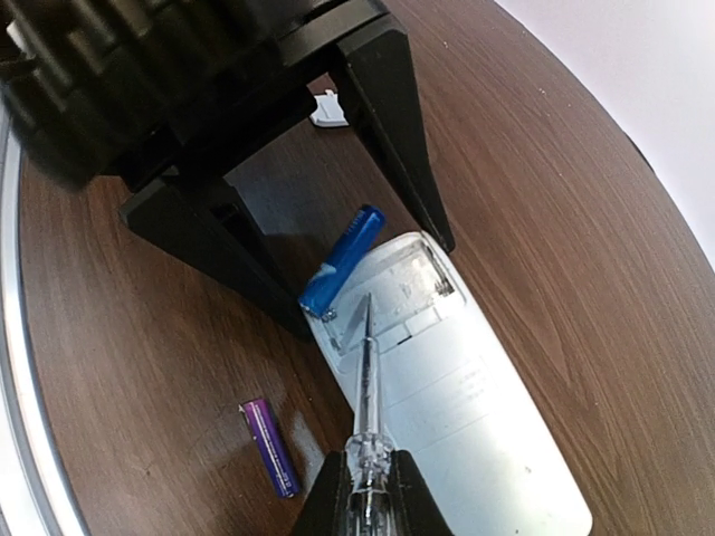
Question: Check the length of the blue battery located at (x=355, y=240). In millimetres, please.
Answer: About 42 millimetres.

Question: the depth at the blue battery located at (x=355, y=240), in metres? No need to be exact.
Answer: The blue battery located at (x=355, y=240) sits about 0.13 metres away.

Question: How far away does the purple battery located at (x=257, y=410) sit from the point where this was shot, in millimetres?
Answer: Its depth is about 145 millimetres.

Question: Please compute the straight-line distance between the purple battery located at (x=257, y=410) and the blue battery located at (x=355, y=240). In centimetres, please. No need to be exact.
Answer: 8 centimetres or so.

